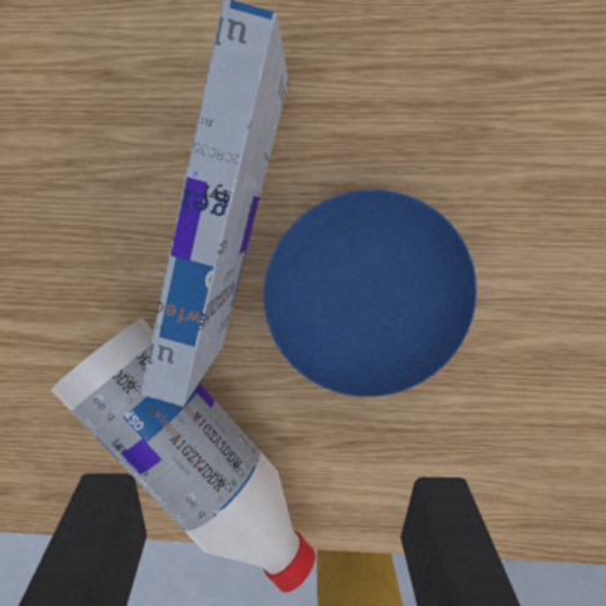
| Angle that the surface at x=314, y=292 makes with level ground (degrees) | 0 deg |
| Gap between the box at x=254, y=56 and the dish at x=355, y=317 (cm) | 1.6 cm |
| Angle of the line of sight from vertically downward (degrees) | 12 deg |
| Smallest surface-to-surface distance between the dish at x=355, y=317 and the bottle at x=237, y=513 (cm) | 4.9 cm |
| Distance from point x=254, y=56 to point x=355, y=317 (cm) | 14.8 cm |
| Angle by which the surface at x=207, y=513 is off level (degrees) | 4 deg |
